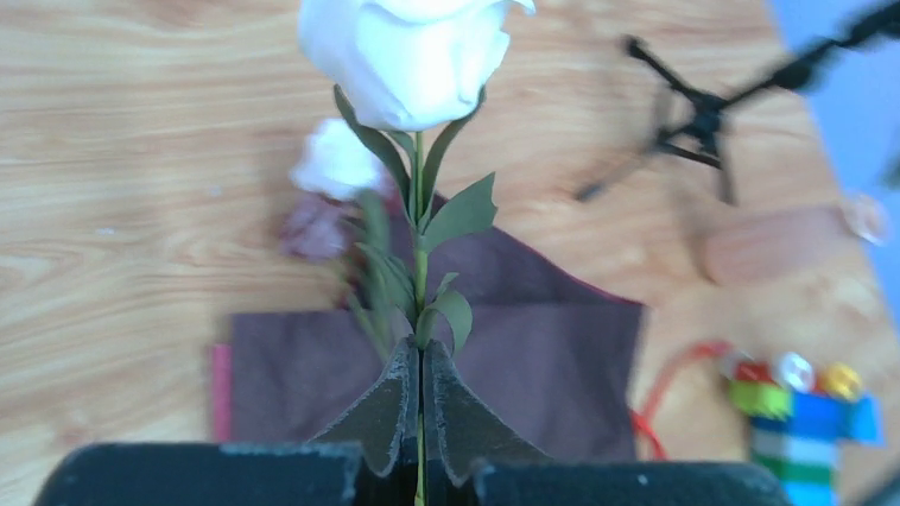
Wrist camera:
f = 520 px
Prompt: From the viewpoint of someone looking back toward the camera, is the vase at <764, 245> on their left or right?
(a) left (b) right
Response: (a)

Prompt: Which of the image's two halves, right or left, should you print if you want the vase at <764, 245> out of the print?
(a) right (b) left
Response: (b)

Prompt: In a depth visualization where nearer surfaces are drawn brighter, which would appear darker, the vase at <764, 245> or the cream rose at <407, 59>?
(a) the vase (b) the cream rose
Response: (a)

Prompt: Of the statements the vase at <764, 245> is nearer or the cream rose at <407, 59> is nearer, regarding closeness to the lens, which one is an error?
(a) the cream rose is nearer (b) the vase is nearer
Response: (b)

